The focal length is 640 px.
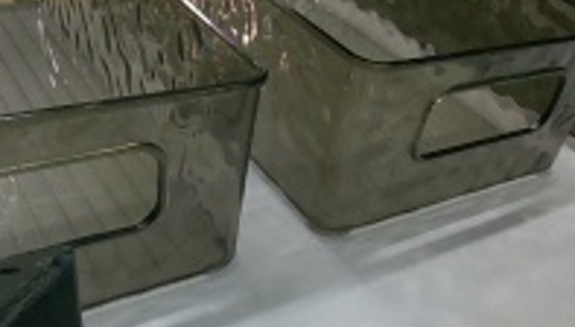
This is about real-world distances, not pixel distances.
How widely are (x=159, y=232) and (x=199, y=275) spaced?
33 millimetres

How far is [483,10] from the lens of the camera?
1.166 ft

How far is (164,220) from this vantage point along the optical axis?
0.651 ft

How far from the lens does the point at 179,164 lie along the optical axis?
0.190 m

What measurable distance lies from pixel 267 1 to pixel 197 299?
11.6 centimetres

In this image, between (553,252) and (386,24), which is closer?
(553,252)

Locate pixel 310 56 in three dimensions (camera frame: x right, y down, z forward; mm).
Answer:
(8, -38, 232)

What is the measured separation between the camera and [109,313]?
205mm

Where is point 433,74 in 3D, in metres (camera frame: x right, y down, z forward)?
(0.051, -0.031, 0.227)

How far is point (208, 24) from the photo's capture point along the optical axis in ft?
0.713

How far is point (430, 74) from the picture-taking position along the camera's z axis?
226 mm

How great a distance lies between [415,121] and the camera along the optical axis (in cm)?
23.9

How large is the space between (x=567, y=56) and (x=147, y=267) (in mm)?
191

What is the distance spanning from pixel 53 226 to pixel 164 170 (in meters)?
0.070

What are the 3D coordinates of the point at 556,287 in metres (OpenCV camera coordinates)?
(0.108, 0.050, 0.250)

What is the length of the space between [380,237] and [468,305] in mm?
46

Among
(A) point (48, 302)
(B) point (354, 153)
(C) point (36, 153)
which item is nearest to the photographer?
(A) point (48, 302)

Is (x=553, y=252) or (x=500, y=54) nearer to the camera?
(x=500, y=54)

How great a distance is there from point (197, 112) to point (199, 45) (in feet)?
0.165

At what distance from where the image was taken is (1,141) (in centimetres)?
15.4

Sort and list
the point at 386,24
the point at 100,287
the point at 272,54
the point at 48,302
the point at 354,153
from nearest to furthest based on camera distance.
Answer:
the point at 48,302 → the point at 100,287 → the point at 354,153 → the point at 272,54 → the point at 386,24

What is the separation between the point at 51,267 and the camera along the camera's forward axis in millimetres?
85
